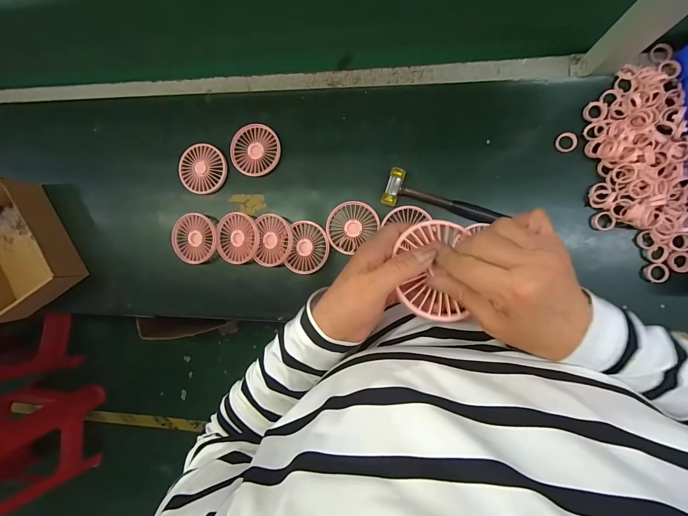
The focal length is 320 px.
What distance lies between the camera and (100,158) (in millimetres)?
631

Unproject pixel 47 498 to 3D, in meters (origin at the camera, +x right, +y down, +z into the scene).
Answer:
(-1.082, 0.877, 1.173)

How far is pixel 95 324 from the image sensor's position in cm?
133.7

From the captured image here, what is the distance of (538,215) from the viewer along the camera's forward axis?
23.7 cm

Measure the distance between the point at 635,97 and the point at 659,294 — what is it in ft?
0.96

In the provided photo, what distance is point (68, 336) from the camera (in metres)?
1.28

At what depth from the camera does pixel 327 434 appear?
199 mm

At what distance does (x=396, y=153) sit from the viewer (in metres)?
0.54

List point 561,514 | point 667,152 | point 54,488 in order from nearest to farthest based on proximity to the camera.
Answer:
point 561,514 → point 667,152 → point 54,488

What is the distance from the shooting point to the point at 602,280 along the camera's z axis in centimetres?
50.0

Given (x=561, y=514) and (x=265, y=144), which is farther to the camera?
(x=265, y=144)

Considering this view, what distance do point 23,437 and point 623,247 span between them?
5.712 feet

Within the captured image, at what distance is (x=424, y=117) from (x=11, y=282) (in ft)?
2.89

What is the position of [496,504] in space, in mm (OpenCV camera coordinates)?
(74, 119, 155)

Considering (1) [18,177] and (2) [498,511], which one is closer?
(2) [498,511]

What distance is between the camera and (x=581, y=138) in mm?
488

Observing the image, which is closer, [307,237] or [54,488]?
[307,237]

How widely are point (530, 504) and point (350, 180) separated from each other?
1.587 feet

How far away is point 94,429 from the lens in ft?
4.27

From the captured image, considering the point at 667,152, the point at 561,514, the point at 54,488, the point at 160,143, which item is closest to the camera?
the point at 561,514

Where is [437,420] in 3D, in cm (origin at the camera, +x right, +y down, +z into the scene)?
(5.5, 9.7, 19.1)

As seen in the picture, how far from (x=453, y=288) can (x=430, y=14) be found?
0.54 m

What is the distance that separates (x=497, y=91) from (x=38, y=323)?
5.856 feet
